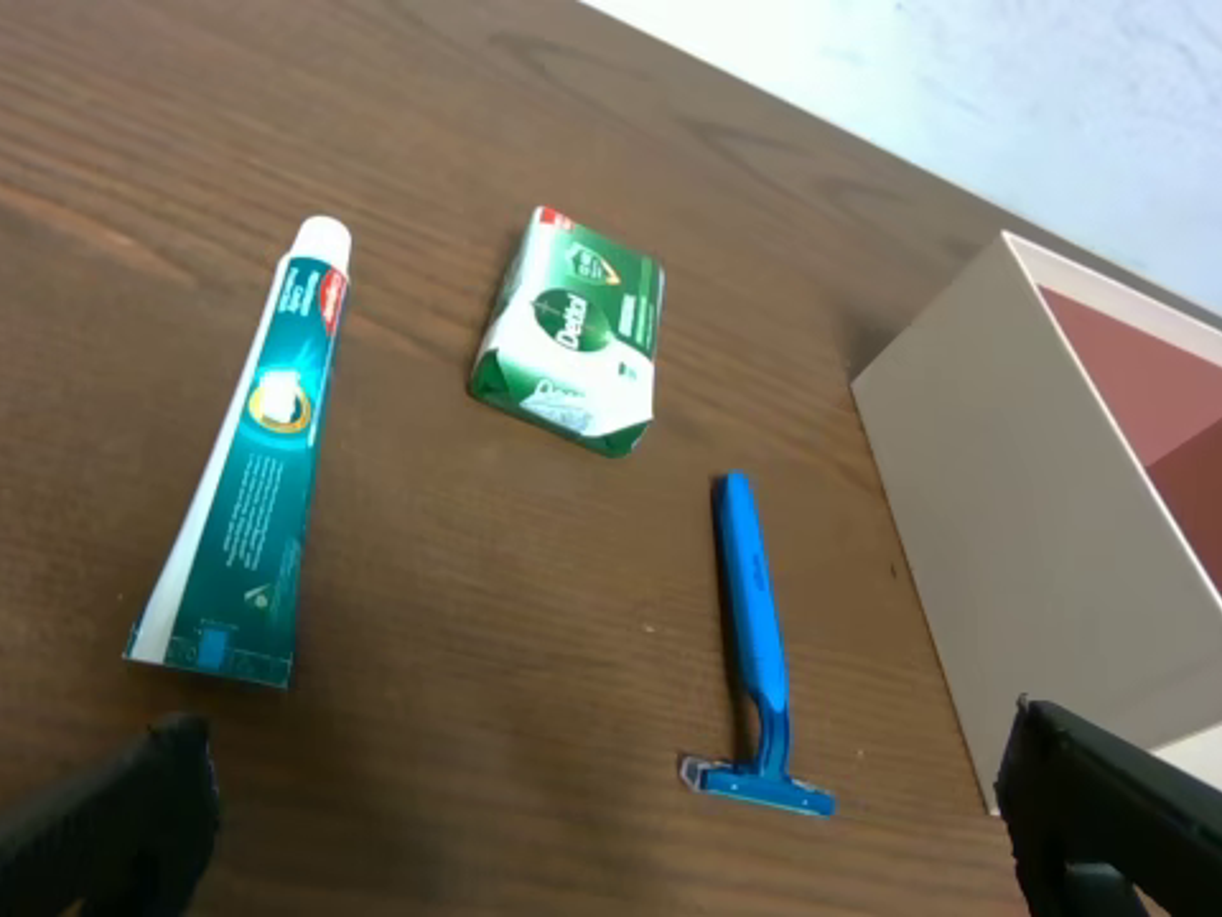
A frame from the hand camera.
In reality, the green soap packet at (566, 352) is 5.6 cm wide.
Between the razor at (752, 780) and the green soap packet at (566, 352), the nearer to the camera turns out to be the razor.
